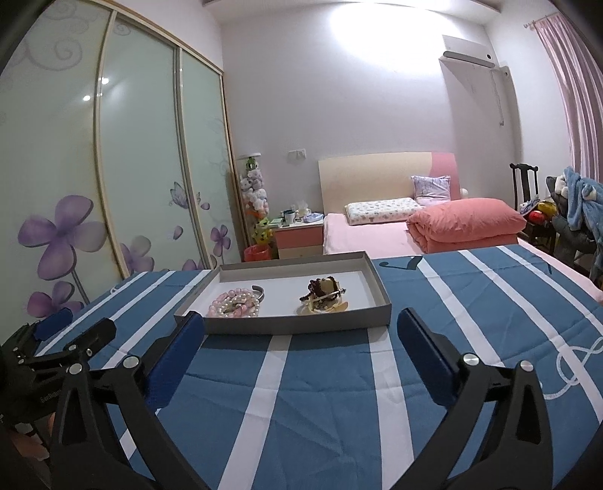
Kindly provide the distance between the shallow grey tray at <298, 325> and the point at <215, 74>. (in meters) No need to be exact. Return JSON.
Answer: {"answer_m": 2.59}
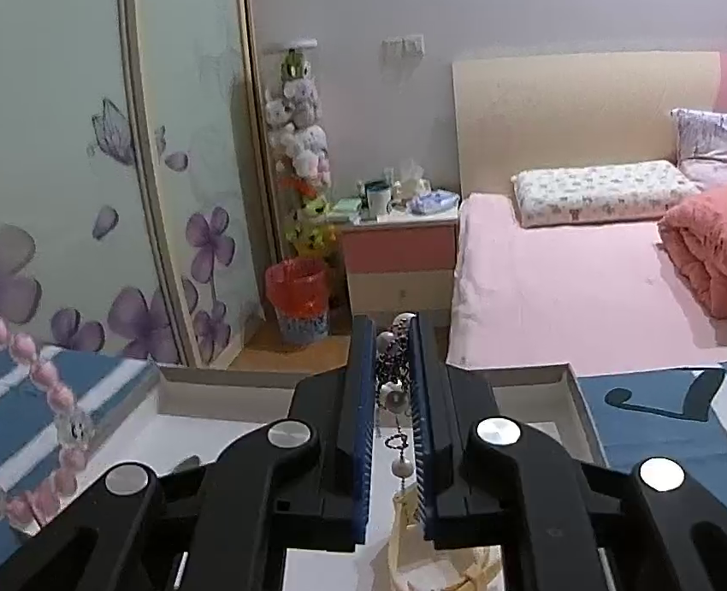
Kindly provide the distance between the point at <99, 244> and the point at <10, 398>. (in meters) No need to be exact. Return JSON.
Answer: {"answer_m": 1.02}
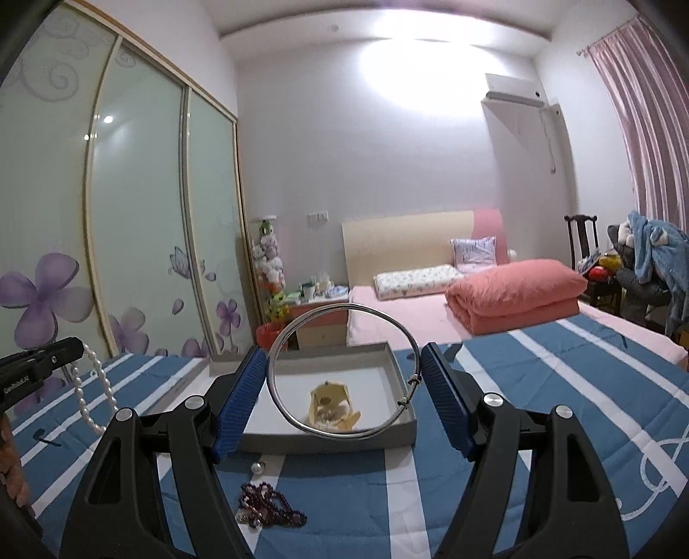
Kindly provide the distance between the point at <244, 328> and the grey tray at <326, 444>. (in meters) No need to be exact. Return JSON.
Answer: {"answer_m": 2.03}
